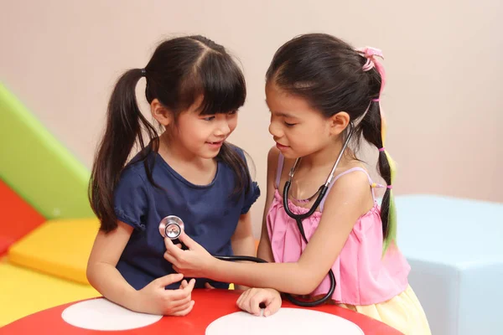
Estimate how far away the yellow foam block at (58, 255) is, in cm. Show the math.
Edge pixels: (7, 251), (90, 251)
Actual size: about 28.4 cm
Size in pixels = 90 - 7 = 83 px
Focal length: about 650 px
Depth = focal length * actual size / size in pixels = 650 * 28.4 / 83 = 222.4 cm
